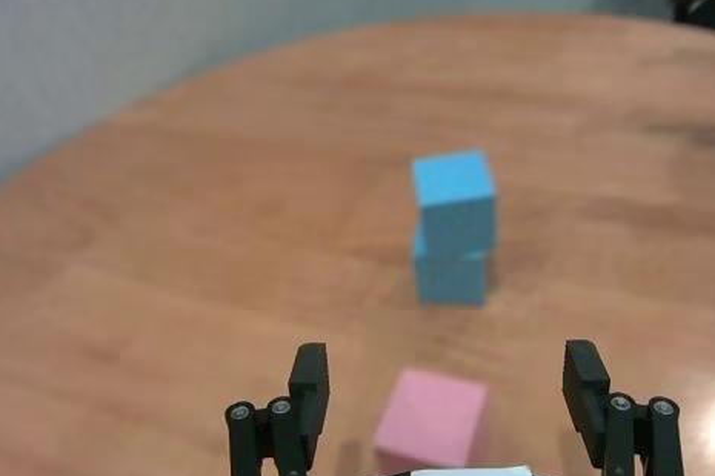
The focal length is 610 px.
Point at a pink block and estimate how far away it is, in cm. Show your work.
Pixel: (431, 419)
Edge pixels: (386, 405), (477, 433)
Span in the image = √((477 − 386)² + (433 − 405)²) = 95 px
Physical span ≈ 3.0 cm
Depth = focal length × physical span ÷ span in the image = 610 × 3.0 ÷ 95 = 19.3 cm
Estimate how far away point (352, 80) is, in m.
0.45
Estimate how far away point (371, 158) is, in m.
0.36
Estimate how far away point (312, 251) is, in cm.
30.4
